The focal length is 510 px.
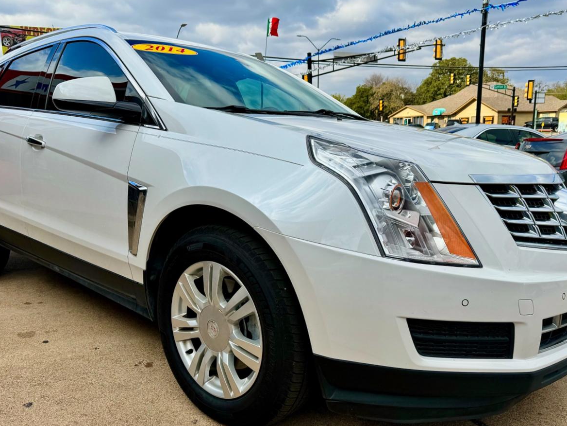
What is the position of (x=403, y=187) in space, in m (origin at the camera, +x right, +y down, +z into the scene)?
(0.39, -0.08, 1.68)

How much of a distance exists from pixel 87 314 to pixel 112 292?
31.2 inches

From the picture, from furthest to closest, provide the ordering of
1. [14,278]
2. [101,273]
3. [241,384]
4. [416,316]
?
[14,278], [101,273], [241,384], [416,316]

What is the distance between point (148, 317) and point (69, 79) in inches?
59.6

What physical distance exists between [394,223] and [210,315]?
84 centimetres

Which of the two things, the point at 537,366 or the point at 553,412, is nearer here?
the point at 537,366

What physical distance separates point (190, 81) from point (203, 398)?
1.48 meters

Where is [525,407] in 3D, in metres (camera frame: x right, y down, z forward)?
(1.06, 0.85, 2.23)

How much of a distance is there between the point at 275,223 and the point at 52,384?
4.60 feet

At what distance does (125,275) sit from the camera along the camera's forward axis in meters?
2.43

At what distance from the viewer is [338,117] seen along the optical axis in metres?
2.85

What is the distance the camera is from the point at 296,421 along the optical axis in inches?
82.1

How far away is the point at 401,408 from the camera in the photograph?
1.68 meters

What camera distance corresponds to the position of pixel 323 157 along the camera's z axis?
1.79m

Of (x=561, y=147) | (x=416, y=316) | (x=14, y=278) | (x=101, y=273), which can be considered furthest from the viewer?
(x=561, y=147)

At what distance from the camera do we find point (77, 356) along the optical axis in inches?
103

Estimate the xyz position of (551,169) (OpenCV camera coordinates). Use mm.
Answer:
(1120, -179, 2161)

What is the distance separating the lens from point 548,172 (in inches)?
81.5

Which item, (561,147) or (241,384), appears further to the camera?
(561,147)

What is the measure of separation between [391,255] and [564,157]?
6.33 metres

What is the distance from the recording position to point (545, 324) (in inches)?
67.9

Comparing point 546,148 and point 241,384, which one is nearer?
point 241,384

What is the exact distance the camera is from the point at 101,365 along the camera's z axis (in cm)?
253
